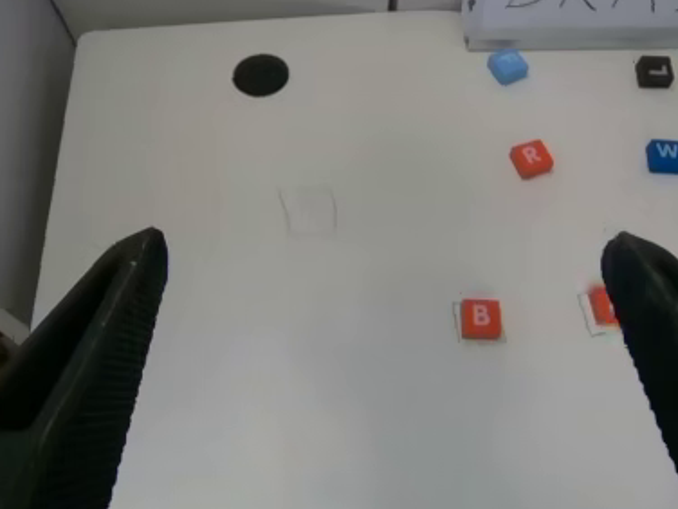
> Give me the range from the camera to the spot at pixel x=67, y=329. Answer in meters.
Somewhere near 0.093 meters.
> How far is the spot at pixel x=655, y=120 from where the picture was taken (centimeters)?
About 58.3 centimeters.
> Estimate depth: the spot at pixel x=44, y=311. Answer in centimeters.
It's roughly 49.5 centimeters from the lens.
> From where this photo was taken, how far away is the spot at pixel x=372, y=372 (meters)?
The spot at pixel x=372, y=372 sits about 0.469 meters away.
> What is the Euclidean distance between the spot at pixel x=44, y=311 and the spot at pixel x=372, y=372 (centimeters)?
It's about 28.5 centimeters.
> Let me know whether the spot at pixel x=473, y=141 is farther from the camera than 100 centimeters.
no
